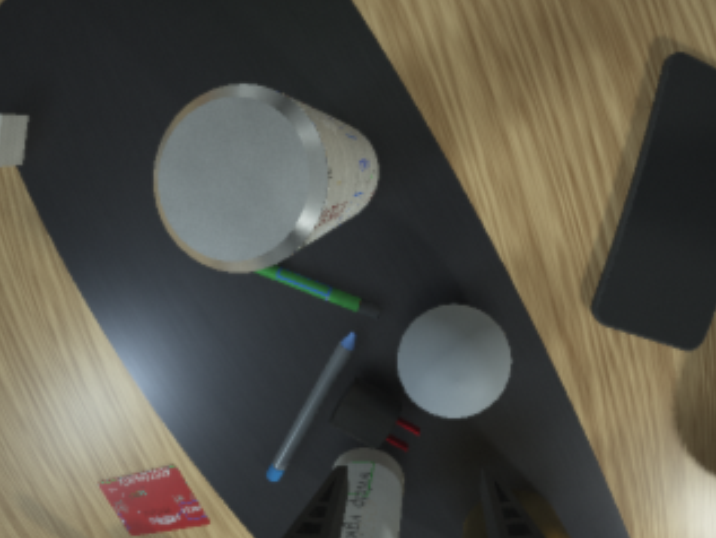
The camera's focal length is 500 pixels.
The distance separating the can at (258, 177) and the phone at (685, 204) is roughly 22 centimeters.
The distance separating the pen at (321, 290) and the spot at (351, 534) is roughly 13 centimeters.
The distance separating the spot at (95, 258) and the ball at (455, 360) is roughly 23 centimeters.
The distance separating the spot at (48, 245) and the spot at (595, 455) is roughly 38 centimeters.
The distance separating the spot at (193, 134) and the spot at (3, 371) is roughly 33 centimeters.
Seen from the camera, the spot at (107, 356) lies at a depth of 31 centimeters.
